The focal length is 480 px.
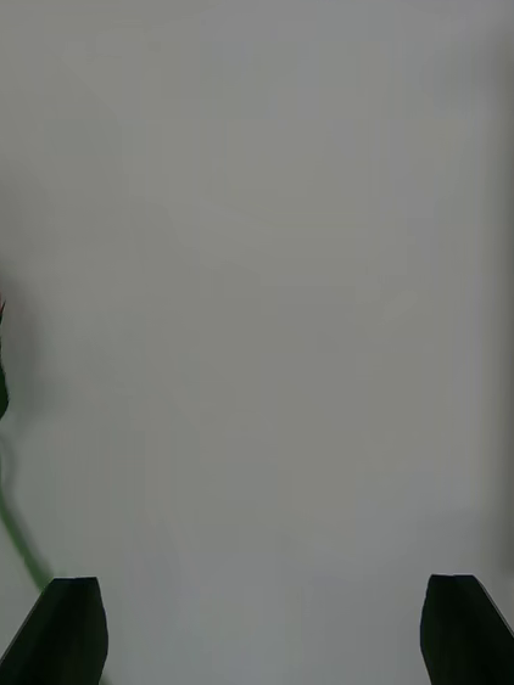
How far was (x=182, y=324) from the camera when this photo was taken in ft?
0.838

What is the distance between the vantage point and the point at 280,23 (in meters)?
0.250

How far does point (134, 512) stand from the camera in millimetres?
259

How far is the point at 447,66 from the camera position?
0.252 metres

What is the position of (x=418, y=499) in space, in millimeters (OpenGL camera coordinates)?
(89, -87, -263)

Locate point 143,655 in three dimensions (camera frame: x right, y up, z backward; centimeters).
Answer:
(-6.4, -17.7, -26.3)

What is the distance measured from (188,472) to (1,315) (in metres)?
0.130

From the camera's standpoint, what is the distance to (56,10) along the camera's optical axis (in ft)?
0.811

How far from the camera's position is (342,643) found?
0.265 metres

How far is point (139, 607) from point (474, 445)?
0.207 metres

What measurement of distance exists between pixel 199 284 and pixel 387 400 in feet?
0.392

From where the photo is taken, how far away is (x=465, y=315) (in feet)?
0.848

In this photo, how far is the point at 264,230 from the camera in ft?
0.834

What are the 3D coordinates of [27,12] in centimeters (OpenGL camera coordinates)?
(-11.8, 17.0, -24.7)

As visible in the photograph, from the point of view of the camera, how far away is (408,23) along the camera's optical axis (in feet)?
0.824

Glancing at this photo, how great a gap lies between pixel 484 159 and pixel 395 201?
0.171ft

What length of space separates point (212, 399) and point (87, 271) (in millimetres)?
95

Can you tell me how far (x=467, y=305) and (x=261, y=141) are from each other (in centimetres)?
14.0
